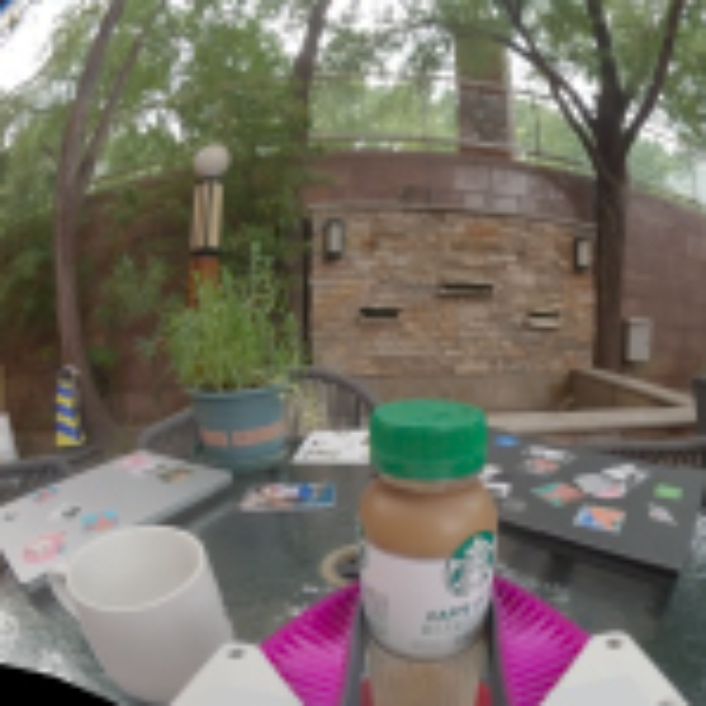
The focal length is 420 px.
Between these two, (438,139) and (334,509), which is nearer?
(334,509)

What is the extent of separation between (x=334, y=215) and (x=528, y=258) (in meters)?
1.775

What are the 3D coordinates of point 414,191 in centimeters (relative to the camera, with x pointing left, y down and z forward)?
(-46.7, -137.8, 330.4)

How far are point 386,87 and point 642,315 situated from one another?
11.125 ft

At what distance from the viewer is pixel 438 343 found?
3.487 metres

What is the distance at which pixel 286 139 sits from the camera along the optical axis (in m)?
2.692

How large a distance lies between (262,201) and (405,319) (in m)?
1.511

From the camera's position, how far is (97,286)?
8.767ft

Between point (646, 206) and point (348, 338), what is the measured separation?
351.6cm

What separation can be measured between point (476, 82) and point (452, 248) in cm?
177.8

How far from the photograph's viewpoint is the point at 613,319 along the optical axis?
3.553 meters

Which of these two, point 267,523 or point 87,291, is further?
point 87,291

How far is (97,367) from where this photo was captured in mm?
2782

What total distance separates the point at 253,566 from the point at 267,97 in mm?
3186

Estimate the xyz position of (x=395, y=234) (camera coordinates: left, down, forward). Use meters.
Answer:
(-0.323, -0.992, 3.345)

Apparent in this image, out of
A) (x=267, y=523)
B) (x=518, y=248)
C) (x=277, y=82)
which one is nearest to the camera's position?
(x=267, y=523)

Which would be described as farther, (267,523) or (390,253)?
(390,253)

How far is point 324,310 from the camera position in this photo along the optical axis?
3332 mm

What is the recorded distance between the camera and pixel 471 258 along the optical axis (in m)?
3.450

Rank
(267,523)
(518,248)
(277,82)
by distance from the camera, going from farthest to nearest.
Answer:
1. (518,248)
2. (277,82)
3. (267,523)

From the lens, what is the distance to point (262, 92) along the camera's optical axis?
2.588 metres

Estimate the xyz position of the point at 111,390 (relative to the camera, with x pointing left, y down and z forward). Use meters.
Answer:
(1.890, 0.204, 2.799)

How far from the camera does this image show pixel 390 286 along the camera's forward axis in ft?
11.102
